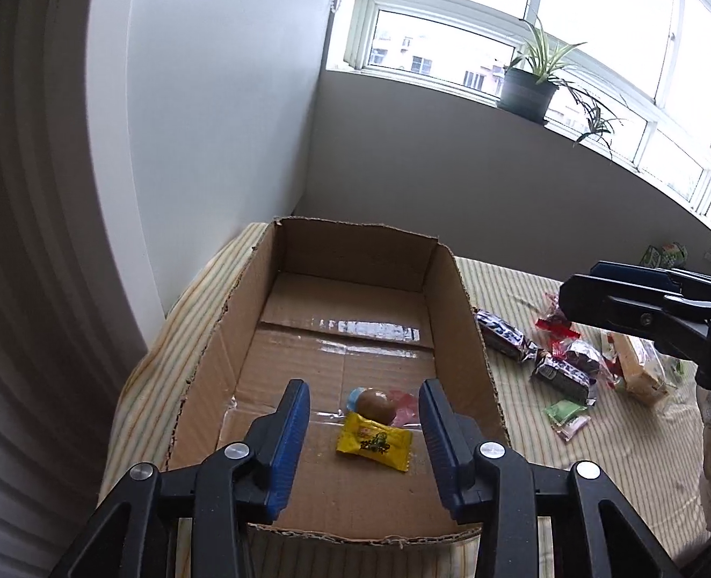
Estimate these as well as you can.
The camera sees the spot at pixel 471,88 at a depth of 126cm.
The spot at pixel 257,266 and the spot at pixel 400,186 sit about 61cm from each other.
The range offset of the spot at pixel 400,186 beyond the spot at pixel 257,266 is 53cm.
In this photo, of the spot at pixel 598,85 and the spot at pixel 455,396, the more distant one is the spot at pixel 598,85.
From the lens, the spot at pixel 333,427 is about 21cm away.
